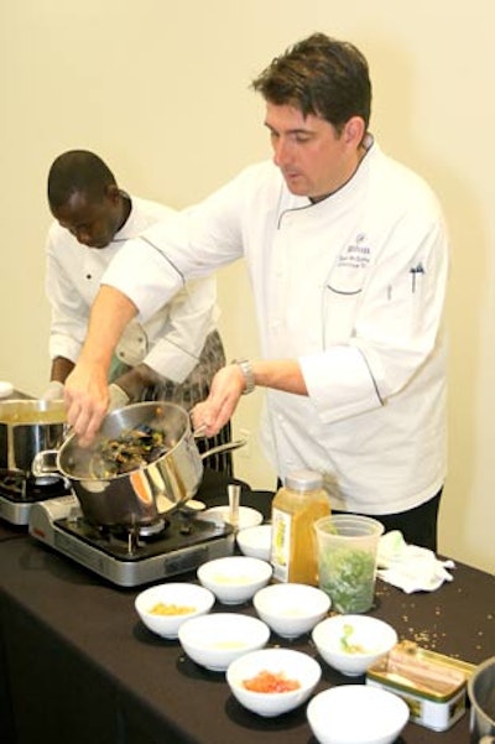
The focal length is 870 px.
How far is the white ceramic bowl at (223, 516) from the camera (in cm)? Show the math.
Endpoints: (197, 516), (263, 519)
True span ~ 11.4 cm
Apparent span = sqrt((263 - 197)**2 + (519 - 516)**2) = 66 px
Distance = focal length * true span / apparent span = 870 * 11.4 / 66 = 150.3 cm
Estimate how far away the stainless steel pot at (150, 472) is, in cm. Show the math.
Endpoints: (33, 475), (242, 443)
True span ~ 31.8 cm
Apparent span = sqrt((242 - 33)**2 + (475 - 443)**2) = 211 px
Distance = focal length * true span / apparent span = 870 * 31.8 / 211 = 131.1 cm
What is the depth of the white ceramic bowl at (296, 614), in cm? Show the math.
Endpoints: (252, 603), (331, 603)
True span ~ 10.9 cm
Apparent span = 331 - 252 = 79 px
Distance = focal length * true span / apparent span = 870 * 10.9 / 79 = 120.0 cm
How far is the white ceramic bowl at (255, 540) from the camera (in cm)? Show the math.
Endpoints: (267, 523), (267, 561)
True span ~ 6.1 cm
Apparent span = 561 - 523 = 38 px
Distance = focal length * true span / apparent span = 870 * 6.1 / 38 = 139.7 cm
